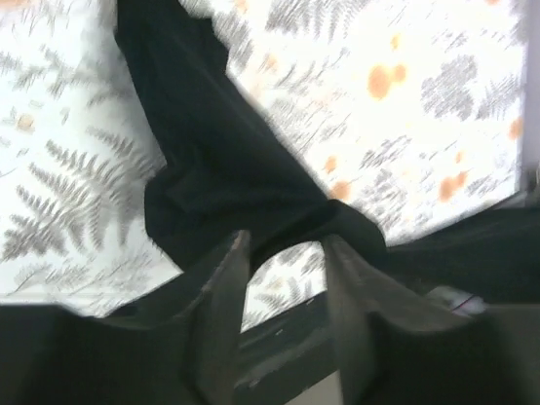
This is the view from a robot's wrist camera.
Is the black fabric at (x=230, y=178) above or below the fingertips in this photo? above
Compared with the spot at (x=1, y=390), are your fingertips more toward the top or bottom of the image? top
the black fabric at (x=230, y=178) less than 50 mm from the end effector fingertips nope
